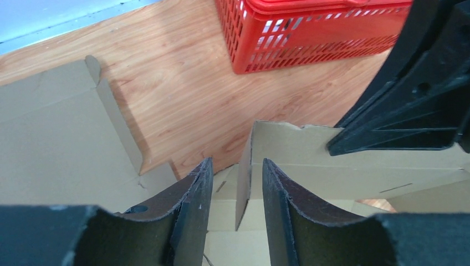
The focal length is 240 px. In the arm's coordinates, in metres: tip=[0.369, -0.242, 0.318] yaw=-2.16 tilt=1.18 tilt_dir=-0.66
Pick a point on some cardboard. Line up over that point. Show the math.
Cardboard: pixel (71, 155)
Going straight down, the gripper lands at: (208, 190)
Error right in the picture: about -0.235 m
Error up in the picture: about 0.053 m
Picture right, in the arm's axes = (cos(yaw), sin(yaw)) = (cos(-2.16), sin(-2.16)) = (-0.556, -0.831)
Picture up, in the arm's axes = (-sin(yaw), cos(yaw)) = (0.831, -0.556)
Move = error right * picture right + error up * picture up = -0.235 * (-0.556, -0.831) + 0.053 * (0.831, -0.556) = (0.175, 0.166) m
New position = tip + move = (0.369, -0.242) + (0.175, 0.166) = (0.544, -0.076) m
Length of the move = sqrt(0.175^2 + 0.166^2) = 0.241 m
Lined up before the move (within 0.02 m)? 0.241 >= 0.02, so no
